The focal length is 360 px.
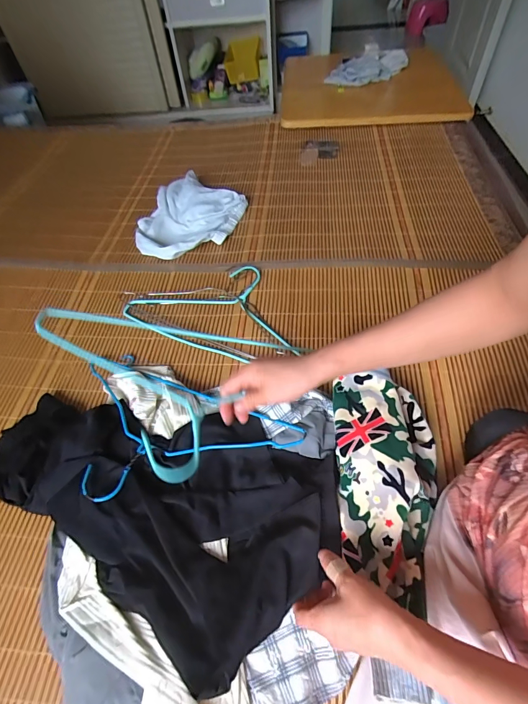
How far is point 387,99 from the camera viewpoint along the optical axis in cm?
116.2

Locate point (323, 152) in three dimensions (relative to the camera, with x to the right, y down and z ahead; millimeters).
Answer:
(164, -551, 989)

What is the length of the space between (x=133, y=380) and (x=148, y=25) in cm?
197.5

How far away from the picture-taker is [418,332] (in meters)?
0.37

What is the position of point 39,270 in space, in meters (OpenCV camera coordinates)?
(-0.456, -0.165, 0.728)

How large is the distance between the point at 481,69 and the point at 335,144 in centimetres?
128.7

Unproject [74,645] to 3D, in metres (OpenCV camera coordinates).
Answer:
(-0.206, 0.319, 0.390)

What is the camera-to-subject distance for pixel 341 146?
100.2 cm

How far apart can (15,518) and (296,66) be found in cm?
147.9

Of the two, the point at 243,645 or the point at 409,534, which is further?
the point at 409,534

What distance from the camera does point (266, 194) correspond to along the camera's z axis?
2.920 feet

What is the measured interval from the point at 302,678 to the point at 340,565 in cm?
13.8

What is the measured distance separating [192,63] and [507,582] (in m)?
2.42

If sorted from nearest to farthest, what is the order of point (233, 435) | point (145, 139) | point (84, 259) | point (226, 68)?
point (233, 435)
point (84, 259)
point (145, 139)
point (226, 68)

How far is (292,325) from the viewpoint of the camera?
64.8 cm

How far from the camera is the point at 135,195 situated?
3.003ft

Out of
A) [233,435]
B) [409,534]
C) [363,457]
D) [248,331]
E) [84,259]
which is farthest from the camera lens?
[84,259]

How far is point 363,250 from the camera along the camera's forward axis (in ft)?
2.41

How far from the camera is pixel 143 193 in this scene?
3.031ft

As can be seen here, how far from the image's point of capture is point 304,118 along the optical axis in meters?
1.06

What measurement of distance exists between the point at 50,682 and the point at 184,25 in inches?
90.09

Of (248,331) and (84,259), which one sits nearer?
(248,331)

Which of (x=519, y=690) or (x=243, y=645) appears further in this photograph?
(x=243, y=645)
